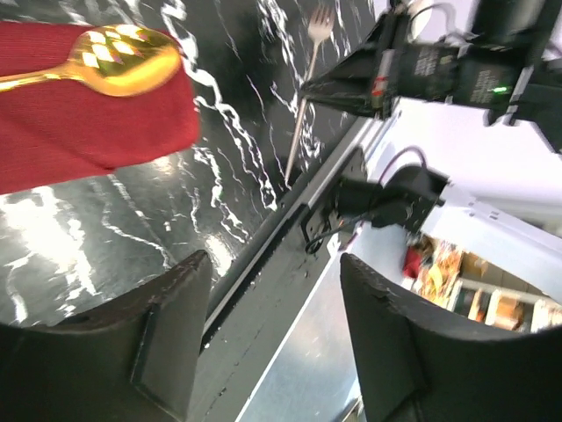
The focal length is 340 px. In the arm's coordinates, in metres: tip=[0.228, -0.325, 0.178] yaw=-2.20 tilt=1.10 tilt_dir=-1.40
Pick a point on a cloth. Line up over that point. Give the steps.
Cloth: at (65, 132)
Where the gripper would land: (93, 215)
Gap right in the picture ≈ -0.023 m
Gap up in the picture ≈ 0.057 m
Picture right, in the arm's axes = (cos(yaw), sin(yaw)) = (cos(-2.20), sin(-2.20)) = (-0.589, -0.808)
Picture up, in the arm's axes = (-sin(yaw), cos(yaw)) = (0.808, -0.589)
Move = gap right * picture right + gap up * picture up = -0.023 * (-0.589, -0.808) + 0.057 * (0.808, -0.589) = (0.060, -0.015) m
Goal = tip + move = (0.228, -0.325) + (0.060, -0.015) = (0.288, -0.340) m
Length of the move = sqrt(0.060^2 + (-0.015)^2) = 0.062 m
Lined up to begin with (within 0.02 m)? 0.062 >= 0.02, so no
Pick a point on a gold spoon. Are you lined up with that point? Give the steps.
Gold spoon: at (121, 61)
Where the gripper would land: (93, 215)
Gap right in the picture ≈ 0.011 m
Gap up in the picture ≈ 0.104 m
Picture right, in the arm's axes = (cos(yaw), sin(yaw)) = (cos(-2.20), sin(-2.20)) = (-0.589, -0.808)
Picture up, in the arm's axes = (-sin(yaw), cos(yaw)) = (0.808, -0.589)
Move = gap right * picture right + gap up * picture up = 0.011 * (-0.589, -0.808) + 0.104 * (0.808, -0.589) = (0.078, -0.070) m
Goal = tip + move = (0.228, -0.325) + (0.078, -0.070) = (0.306, -0.395) m
Length of the move = sqrt(0.078^2 + (-0.070)^2) = 0.105 m
Lined up (within 0.02 m)? 0.105 >= 0.02, so no
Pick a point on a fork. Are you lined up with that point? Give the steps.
Fork: at (320, 25)
Where the gripper would land: (93, 215)
Gap right in the picture ≈ 0.297 m
Gap up in the picture ≈ 0.212 m
Picture right, in the arm's axes = (cos(yaw), sin(yaw)) = (cos(-2.20), sin(-2.20)) = (-0.589, -0.808)
Picture up, in the arm's axes = (-sin(yaw), cos(yaw)) = (0.808, -0.589)
Move = gap right * picture right + gap up * picture up = 0.297 * (-0.589, -0.808) + 0.212 * (0.808, -0.589) = (-0.004, -0.365) m
Goal = tip + move = (0.228, -0.325) + (-0.004, -0.365) = (0.224, -0.690) m
Length of the move = sqrt((-0.004)^2 + (-0.365)^2) = 0.365 m
Lined up (within 0.02 m)? 0.365 >= 0.02, so no
